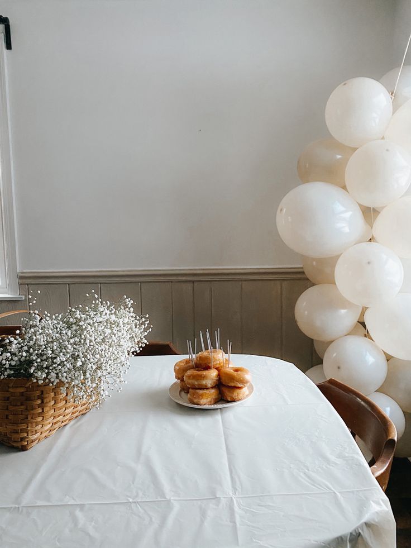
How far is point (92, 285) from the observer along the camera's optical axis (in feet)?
8.51

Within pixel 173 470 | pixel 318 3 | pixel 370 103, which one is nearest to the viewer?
pixel 173 470

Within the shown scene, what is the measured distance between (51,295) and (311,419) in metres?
1.82

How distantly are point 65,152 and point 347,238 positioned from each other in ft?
5.18

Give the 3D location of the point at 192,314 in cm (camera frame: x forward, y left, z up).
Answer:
(261, 7, -23)

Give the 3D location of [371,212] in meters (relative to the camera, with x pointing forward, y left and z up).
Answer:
(2.02, -0.73, 0.27)

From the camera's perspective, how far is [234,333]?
262 centimetres

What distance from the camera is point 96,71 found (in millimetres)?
2459

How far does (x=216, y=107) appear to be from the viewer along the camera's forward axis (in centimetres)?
249

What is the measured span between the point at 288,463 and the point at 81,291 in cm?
184

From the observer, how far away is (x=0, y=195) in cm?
255

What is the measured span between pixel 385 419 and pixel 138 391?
71cm

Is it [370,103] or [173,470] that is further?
[370,103]

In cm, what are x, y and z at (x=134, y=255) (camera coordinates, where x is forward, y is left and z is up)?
(258, 40, 10)

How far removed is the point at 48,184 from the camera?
2.54 metres

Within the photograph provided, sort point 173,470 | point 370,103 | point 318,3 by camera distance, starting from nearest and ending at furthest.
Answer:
point 173,470 < point 370,103 < point 318,3

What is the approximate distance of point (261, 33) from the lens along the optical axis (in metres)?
2.45

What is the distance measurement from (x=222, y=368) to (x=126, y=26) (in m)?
1.98

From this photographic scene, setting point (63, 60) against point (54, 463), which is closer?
point (54, 463)

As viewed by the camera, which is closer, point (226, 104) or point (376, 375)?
point (376, 375)

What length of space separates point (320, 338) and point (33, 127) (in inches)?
73.4

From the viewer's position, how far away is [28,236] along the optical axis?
8.43 ft

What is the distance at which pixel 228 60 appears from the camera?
8.07 feet
